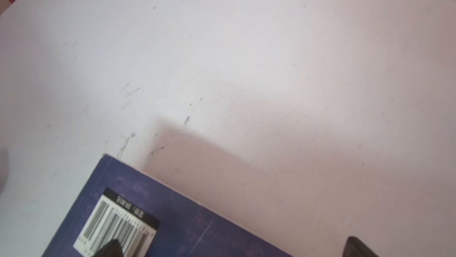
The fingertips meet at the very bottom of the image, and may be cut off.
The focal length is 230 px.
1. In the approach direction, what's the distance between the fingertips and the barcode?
1.3cm
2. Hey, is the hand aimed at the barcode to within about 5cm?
no
